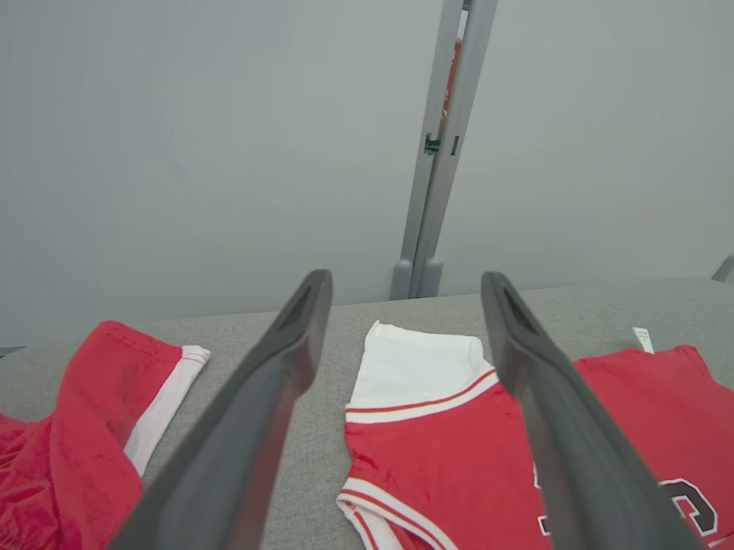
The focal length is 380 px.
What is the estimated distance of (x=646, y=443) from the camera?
1.067 ft

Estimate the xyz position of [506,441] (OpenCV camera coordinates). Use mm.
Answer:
(121, 145, 318)

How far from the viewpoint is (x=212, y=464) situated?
62mm

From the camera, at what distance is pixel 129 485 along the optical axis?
246 millimetres

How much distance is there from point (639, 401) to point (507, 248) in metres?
0.488

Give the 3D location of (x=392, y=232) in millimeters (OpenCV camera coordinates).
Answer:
(51, -84, 728)

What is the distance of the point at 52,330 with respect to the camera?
717 mm

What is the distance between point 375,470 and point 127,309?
632 mm

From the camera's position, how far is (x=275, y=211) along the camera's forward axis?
0.656 m

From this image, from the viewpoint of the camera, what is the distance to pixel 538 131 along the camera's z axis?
2.135 ft

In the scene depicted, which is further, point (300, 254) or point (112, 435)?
point (300, 254)

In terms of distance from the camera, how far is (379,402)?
1.104 ft

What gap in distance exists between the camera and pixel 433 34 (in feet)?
1.737

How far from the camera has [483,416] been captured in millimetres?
336

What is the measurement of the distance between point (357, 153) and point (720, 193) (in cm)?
91.0

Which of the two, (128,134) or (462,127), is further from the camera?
(462,127)

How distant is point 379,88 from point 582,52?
0.350 m

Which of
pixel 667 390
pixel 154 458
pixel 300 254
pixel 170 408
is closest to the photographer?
pixel 154 458

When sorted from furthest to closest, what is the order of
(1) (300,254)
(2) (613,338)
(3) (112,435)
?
(1) (300,254), (2) (613,338), (3) (112,435)

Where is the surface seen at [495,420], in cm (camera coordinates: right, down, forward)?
(11.7, 13.2, 33.3)

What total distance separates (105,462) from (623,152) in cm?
91.1

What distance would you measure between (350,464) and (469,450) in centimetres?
10.0

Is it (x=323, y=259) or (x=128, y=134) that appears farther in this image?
(x=323, y=259)
